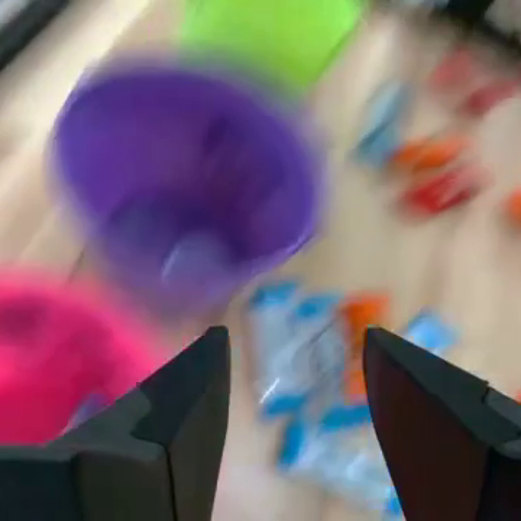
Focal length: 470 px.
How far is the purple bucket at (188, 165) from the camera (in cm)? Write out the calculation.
Actual span ~ 15.9 cm
Opposite edges: (87, 225), (292, 121)
Span in the image = sqrt((292 - 87)**2 + (225 - 121)**2) = 230 px
Depth = focal length * actual span / span in the image = 470 * 15.9 / 230 = 32.5 cm
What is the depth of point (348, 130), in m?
0.464
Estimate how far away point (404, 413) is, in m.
0.083
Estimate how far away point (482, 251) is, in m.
0.446
